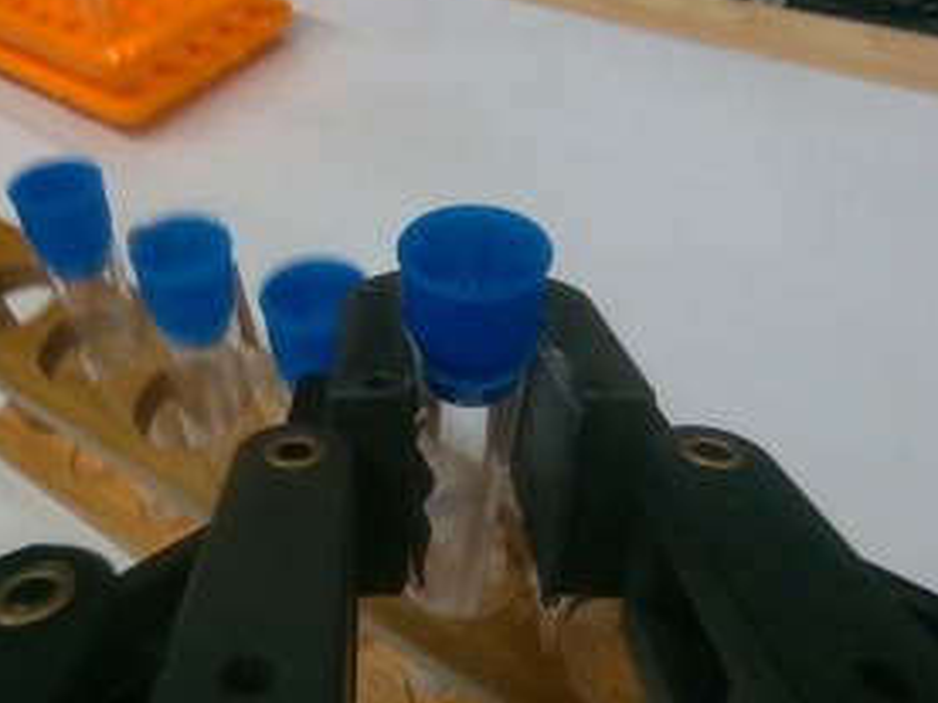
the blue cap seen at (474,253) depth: 3.2 inches
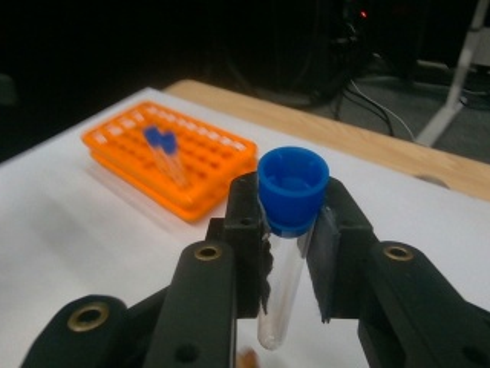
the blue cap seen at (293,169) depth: 3.4 inches
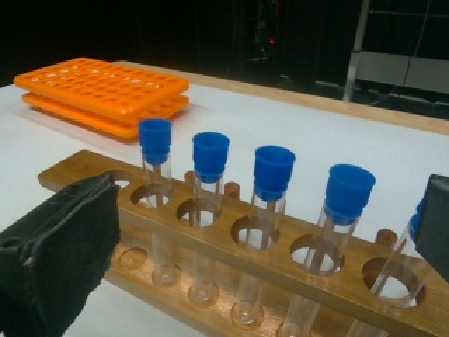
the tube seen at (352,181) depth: 4.2 inches
